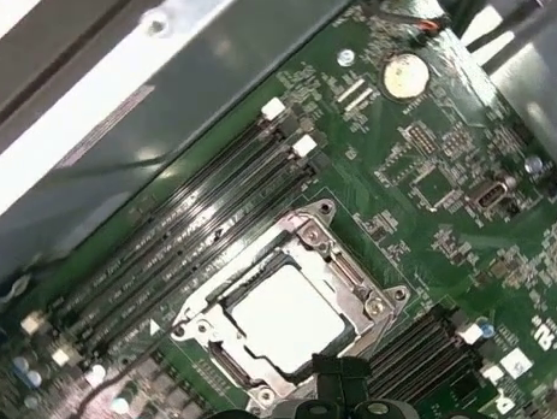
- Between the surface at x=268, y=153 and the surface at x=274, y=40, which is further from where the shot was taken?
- the surface at x=268, y=153
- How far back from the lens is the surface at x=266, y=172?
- Estimated at 22.4 centimeters.
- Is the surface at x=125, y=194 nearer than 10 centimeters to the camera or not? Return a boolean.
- False
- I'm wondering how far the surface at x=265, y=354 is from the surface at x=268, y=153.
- Straight line: 9.8 centimeters.
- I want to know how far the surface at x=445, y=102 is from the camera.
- It's roughly 21.6 centimeters from the lens.
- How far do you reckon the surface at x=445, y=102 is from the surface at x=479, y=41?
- I get 3.7 centimeters.
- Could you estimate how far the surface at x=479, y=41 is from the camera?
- Maybe 22.1 centimeters.
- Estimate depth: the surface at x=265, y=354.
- 23.6 centimeters, roughly.
